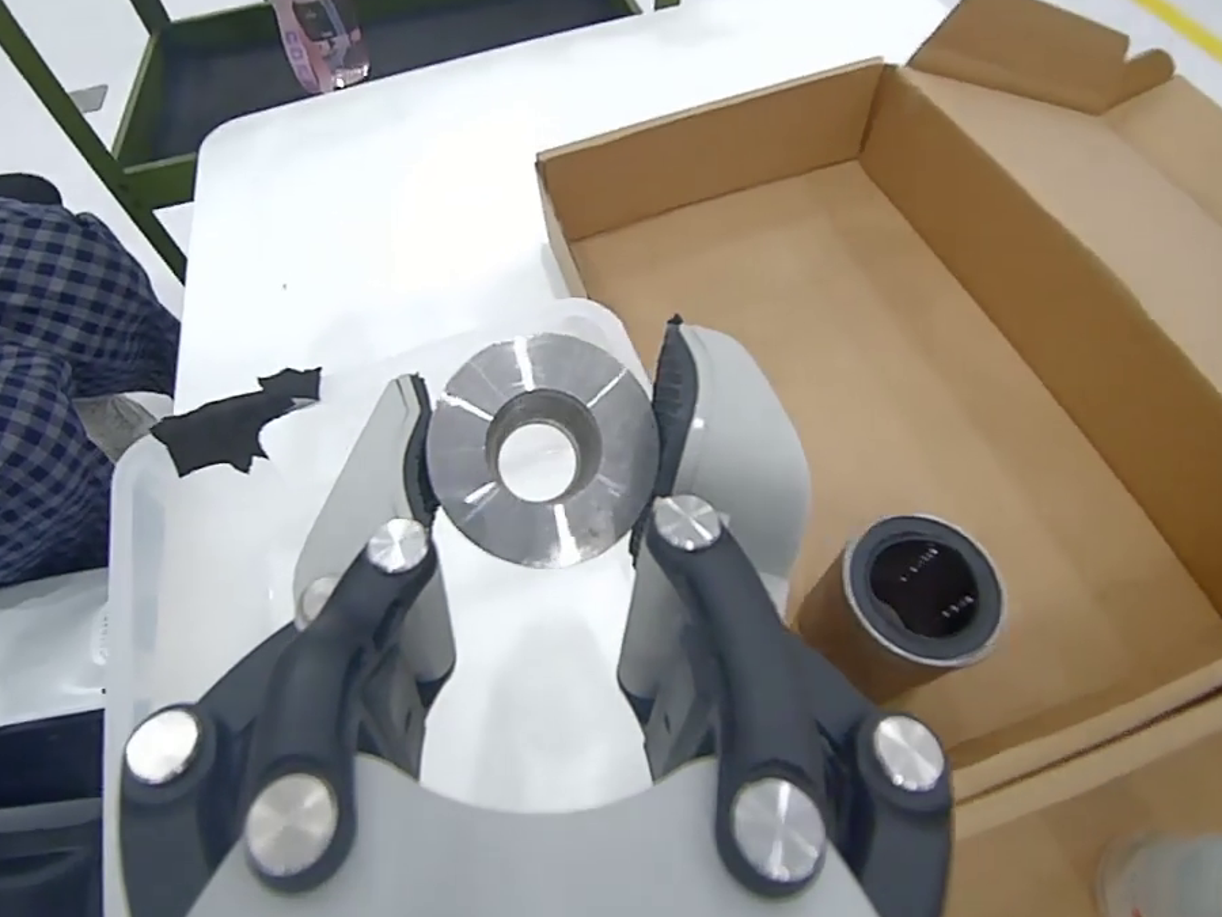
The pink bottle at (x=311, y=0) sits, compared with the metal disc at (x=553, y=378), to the left in the photo.
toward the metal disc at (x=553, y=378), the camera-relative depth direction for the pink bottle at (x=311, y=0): closer
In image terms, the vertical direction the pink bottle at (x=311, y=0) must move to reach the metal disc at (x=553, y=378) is down.
